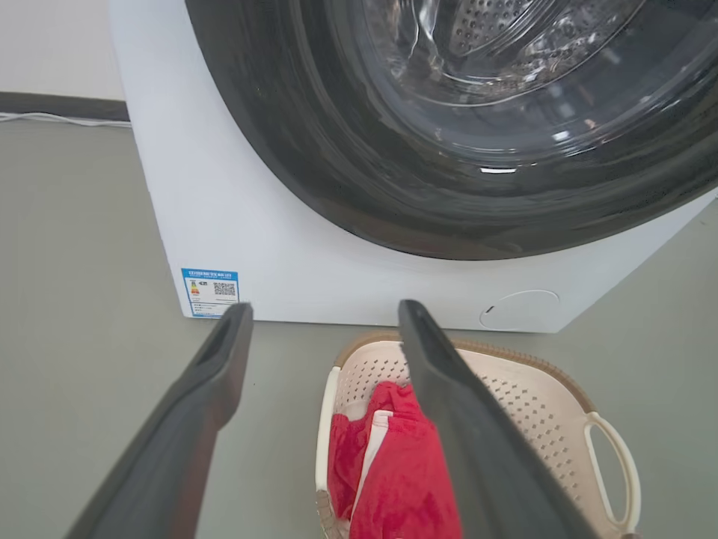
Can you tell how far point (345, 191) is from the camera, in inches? 13.5in
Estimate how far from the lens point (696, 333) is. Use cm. 86.2cm
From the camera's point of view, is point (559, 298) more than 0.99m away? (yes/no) no
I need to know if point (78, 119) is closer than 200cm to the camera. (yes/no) yes
